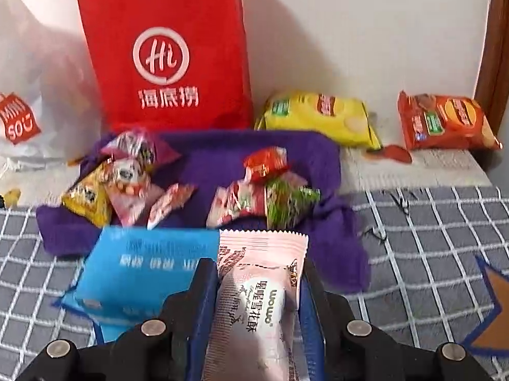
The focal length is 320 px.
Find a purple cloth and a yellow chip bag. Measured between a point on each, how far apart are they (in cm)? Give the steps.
Purple cloth: at (211, 155), depth ~ 45.9 cm
Yellow chip bag: at (337, 117), depth ~ 47.1 cm
Difference across the image ~ 19.9 cm
Depth difference = 47.1 - 45.9 = 1.2 cm
Distance = sqrt(difference across the image**2 + depth difference**2) = sqrt(19.9**2 + 1.2**2) = 19.9 cm
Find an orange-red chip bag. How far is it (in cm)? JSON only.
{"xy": [434, 122], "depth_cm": 45.7}
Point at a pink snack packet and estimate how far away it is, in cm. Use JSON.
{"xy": [251, 377], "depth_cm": 9.4}
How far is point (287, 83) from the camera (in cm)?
53.7
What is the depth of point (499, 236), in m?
0.31
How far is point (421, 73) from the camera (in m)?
0.51
